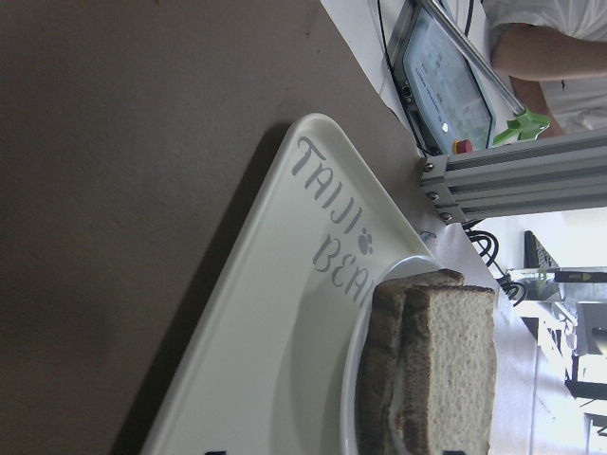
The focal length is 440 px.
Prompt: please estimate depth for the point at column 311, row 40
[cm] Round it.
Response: 30 centimetres

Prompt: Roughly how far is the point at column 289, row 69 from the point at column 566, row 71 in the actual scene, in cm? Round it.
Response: 97 centimetres

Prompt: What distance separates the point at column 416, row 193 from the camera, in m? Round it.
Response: 0.40 metres

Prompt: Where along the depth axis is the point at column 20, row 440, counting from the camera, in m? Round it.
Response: 0.16 metres

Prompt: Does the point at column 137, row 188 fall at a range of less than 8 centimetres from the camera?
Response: No

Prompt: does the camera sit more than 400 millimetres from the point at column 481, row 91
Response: Yes

